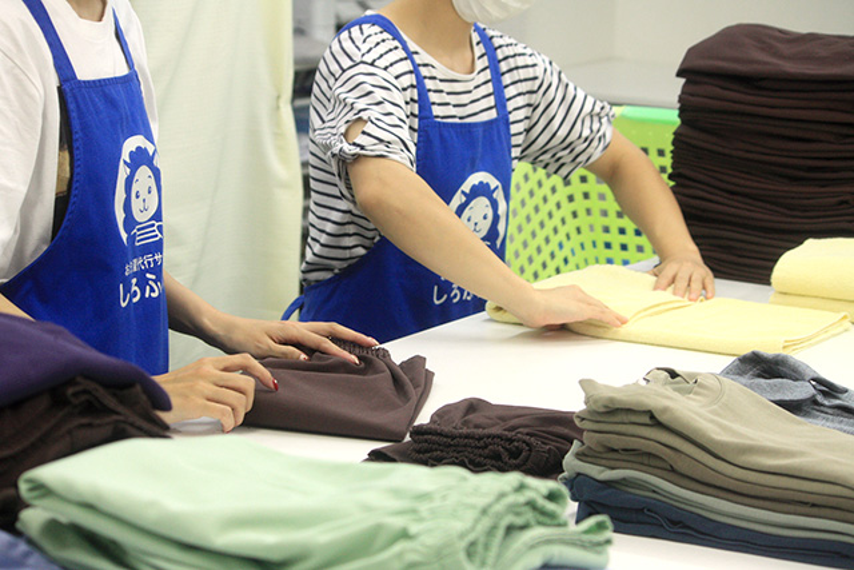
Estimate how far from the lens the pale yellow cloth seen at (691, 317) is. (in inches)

Roughly 102.6 in from the viewpoint.

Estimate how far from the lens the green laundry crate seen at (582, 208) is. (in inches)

Roughly 134.0 in from the viewpoint.

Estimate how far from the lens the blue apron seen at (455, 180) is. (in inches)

Roughly 111.1 in from the viewpoint.

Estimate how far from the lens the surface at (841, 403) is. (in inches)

Roughly 81.2 in from the viewpoint.

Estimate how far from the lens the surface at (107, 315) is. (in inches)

Roughly 90.1 in from the viewpoint.

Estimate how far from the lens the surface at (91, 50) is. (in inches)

Roughly 89.2 in from the viewpoint.

